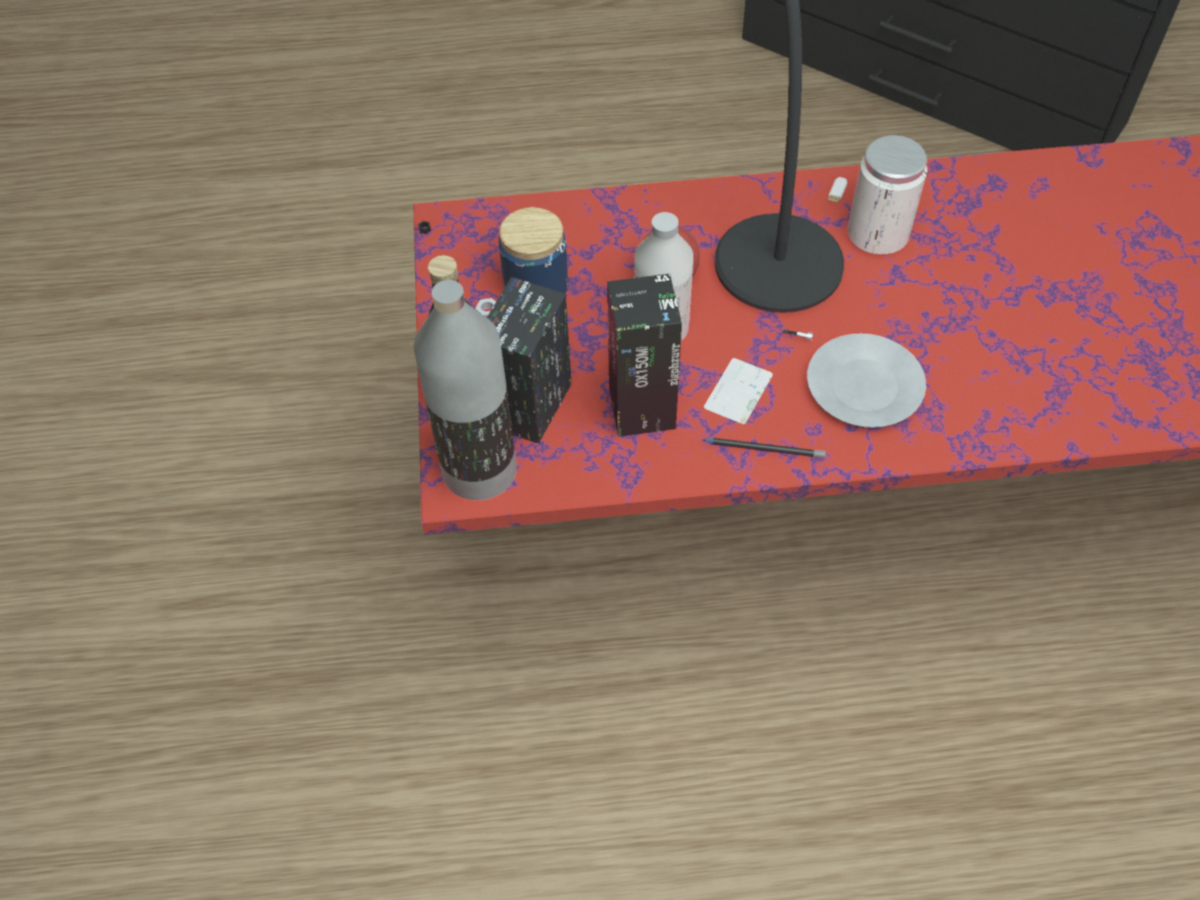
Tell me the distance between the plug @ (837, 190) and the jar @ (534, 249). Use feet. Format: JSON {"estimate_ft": 1.5}
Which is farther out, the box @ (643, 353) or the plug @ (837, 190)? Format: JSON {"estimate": "plug"}
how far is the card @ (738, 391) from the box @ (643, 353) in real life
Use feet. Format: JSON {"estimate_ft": 0.7}
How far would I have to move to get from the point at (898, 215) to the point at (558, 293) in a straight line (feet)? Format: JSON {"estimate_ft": 1.6}
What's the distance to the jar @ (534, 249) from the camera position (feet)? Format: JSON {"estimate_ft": 4.9}
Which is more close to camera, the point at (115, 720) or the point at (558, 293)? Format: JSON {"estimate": "point at (558, 293)"}
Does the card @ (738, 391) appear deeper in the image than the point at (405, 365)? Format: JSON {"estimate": false}
